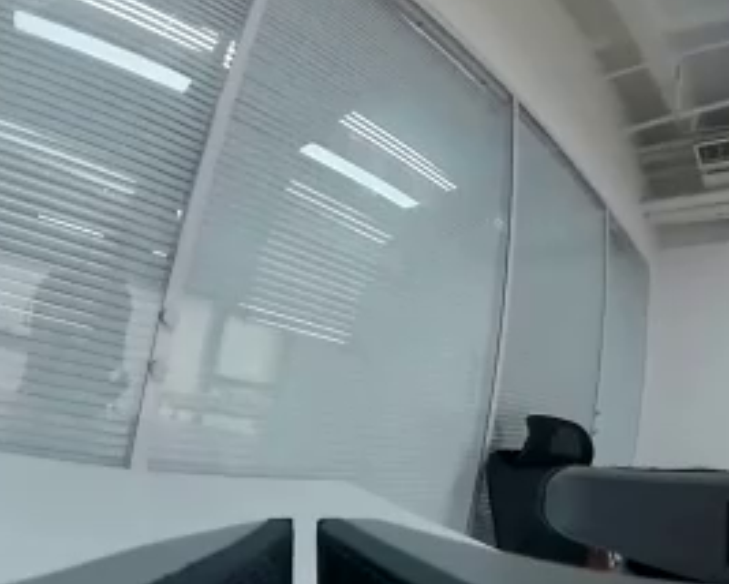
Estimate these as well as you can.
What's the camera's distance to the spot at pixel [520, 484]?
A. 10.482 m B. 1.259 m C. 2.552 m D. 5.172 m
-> B. 1.259 m
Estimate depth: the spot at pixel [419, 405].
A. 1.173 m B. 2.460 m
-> A. 1.173 m
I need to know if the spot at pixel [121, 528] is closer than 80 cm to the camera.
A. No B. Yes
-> B. Yes
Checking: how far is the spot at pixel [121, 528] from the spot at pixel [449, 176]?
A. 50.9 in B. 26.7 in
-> A. 50.9 in
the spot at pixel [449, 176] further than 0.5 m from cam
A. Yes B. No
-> A. Yes
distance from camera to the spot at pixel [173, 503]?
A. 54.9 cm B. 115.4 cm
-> A. 54.9 cm
